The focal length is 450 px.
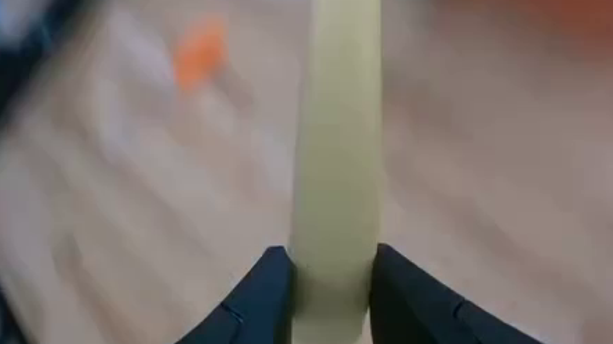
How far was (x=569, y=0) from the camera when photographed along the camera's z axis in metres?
0.305

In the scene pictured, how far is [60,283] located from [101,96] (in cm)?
18.9

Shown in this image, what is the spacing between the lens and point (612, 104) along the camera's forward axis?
0.922 feet

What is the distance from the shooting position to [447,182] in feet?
1.002

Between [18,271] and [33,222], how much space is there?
50mm

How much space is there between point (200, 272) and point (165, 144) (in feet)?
0.407

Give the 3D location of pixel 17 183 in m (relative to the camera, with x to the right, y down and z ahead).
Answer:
(-0.311, 0.013, 0.474)

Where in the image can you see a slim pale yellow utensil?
(336,99)

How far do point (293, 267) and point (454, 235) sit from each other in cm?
22.4

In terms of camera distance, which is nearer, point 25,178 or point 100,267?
point 100,267

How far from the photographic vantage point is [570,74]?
0.295m

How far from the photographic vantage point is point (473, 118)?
0.310 metres

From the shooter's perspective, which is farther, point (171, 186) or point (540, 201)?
point (171, 186)

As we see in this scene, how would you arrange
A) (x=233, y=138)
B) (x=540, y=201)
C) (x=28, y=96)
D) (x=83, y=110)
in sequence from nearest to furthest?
(x=540, y=201), (x=233, y=138), (x=83, y=110), (x=28, y=96)

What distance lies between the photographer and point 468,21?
0.331 metres

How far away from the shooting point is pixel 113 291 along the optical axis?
1.268 feet

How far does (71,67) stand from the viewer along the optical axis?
48.9cm

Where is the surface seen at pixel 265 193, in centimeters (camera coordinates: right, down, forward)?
(-3.2, 1.7, 35.5)
